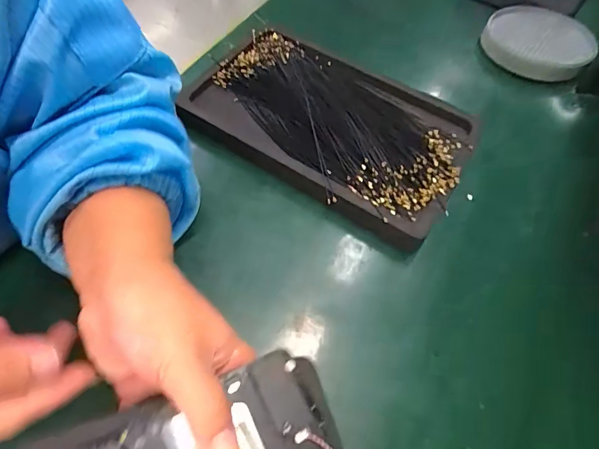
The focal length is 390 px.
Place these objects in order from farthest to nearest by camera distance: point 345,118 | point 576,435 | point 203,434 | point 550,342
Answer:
1. point 345,118
2. point 550,342
3. point 576,435
4. point 203,434

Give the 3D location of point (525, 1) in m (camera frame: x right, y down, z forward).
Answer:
(0.231, -0.230, 0.434)

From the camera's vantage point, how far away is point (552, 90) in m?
0.420

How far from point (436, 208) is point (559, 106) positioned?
20.2cm

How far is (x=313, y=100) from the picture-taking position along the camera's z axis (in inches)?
14.55

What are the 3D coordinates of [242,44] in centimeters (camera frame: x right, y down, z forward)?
(-5.6, -17.6, 38.2)

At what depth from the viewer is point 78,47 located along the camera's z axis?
8.09 inches

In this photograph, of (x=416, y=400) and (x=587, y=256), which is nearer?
(x=416, y=400)

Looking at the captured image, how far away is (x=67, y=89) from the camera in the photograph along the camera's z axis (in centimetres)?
21.2

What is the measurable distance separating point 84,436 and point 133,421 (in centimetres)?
2.3

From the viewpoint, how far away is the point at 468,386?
271 mm

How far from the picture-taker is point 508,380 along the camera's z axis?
275mm

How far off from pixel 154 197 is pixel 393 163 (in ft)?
0.651

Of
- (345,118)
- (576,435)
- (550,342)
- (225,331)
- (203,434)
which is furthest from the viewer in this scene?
(345,118)

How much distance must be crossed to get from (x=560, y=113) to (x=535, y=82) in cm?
4.0

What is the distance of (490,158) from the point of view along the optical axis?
1.276 ft

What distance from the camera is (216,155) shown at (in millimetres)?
331

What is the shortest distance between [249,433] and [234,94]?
28.5 centimetres

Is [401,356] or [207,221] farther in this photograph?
[207,221]

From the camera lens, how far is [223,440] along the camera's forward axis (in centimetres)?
18.4

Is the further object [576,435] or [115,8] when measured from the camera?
[576,435]

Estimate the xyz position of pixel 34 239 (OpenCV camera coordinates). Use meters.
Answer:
(-0.153, 0.009, 0.214)

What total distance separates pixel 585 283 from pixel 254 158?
0.862 feet
